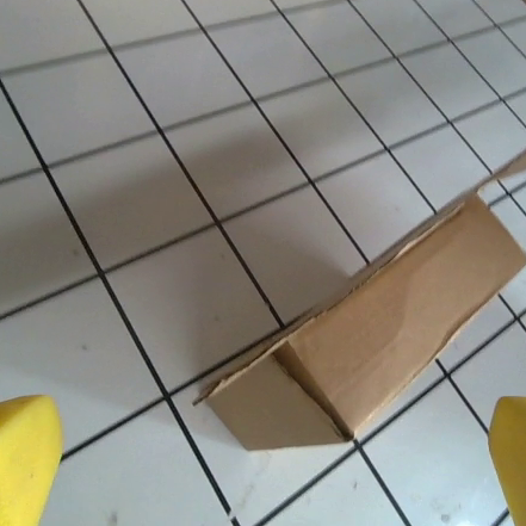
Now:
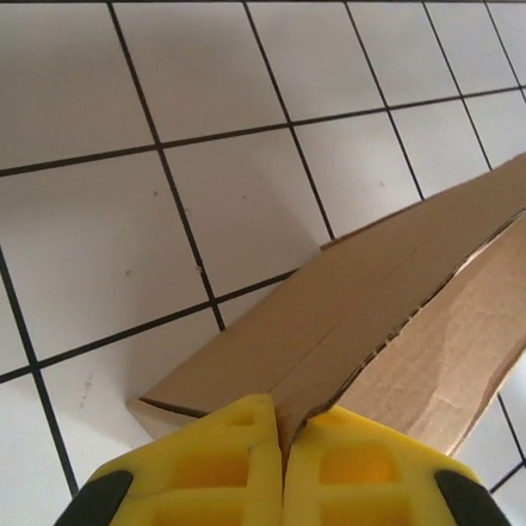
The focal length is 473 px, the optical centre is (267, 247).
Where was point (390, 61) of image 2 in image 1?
[380, 112]
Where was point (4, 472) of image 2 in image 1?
[162, 474]
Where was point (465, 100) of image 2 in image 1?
[454, 124]
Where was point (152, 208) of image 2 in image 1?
[223, 267]
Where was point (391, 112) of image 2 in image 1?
[392, 151]
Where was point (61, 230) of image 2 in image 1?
[164, 297]
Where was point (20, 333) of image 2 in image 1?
[152, 374]
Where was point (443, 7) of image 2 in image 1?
[414, 57]
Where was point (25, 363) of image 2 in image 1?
[159, 395]
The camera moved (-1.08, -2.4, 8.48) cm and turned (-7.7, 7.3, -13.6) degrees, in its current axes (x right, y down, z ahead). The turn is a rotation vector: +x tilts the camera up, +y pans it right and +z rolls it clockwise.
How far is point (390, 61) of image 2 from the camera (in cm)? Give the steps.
Match in image 1: (380, 112)
Lens distortion: small
Corrected for the turn = (380, 112) rotated by (7.7, -7.3, 13.6) degrees = (358, 70)
Disparity in x = 358 - 390 = -32 px
Pixels from centre = 358 - 267 = 91 px
Depth = (focal length * move right - pixels from centre * move ahead) / disparity = (473 * (-1.08) - 91 * 8.48) / (-32) = (-510.84 - 771.68) / (-32) = -1282.52 / (-32) = 40.1 cm
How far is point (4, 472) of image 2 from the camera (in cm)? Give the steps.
Match in image 1: (162, 474)
Lens distortion: small
Corrected for the turn = (162, 474) rotated by (7.7, -7.3, 13.6) degrees = (61, 371)
Disparity in y = 371 - 472 = -101 px
Pixels from centre = 371 - 247 = 124 px
Depth = (focal length * move down - pixels from centre * move ahead) / disparity = (473 * (-2.4) - 124 * 8.48) / (-101) = (-1135.2 - 1051.52) / (-101) = -2186.72 / (-101) = 21.7 cm
